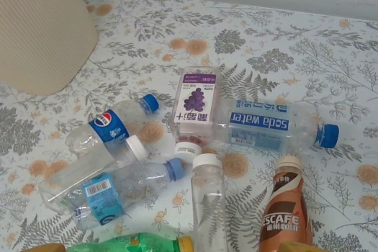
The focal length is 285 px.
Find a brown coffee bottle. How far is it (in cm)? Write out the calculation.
Location: (285, 219)
Edge pixels: (262, 218), (309, 222)
Size in the image = √((309 - 262)² + (222 - 218)²) = 47 px
Real size ≈ 5.1 cm
Distance from the camera = focal length × real size / size in the image = 285 × 5.1 / 47 = 30.9 cm
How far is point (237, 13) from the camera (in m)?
0.551
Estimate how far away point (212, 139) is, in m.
0.429
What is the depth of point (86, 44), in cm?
56.3
